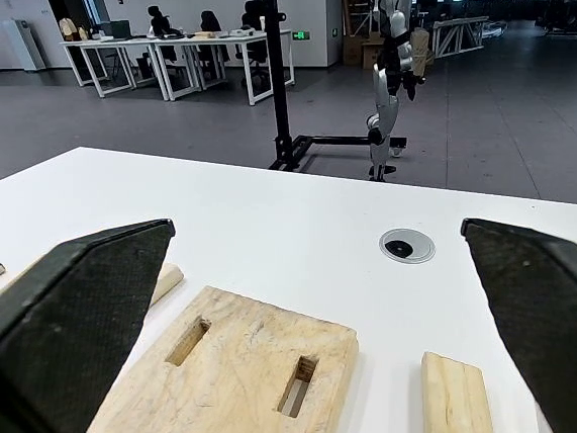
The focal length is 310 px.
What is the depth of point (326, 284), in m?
0.296
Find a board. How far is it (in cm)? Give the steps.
Location: (455, 397)
Edge pixels: (422, 392), (485, 392)
Apparent size = 485 - 422 = 63 px
Real size ≈ 3.7 cm
Depth = focal length · real size / apparent size = 310 · 3.7 / 63 = 18.2 cm
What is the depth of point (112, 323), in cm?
6.8
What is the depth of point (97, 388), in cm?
6.3
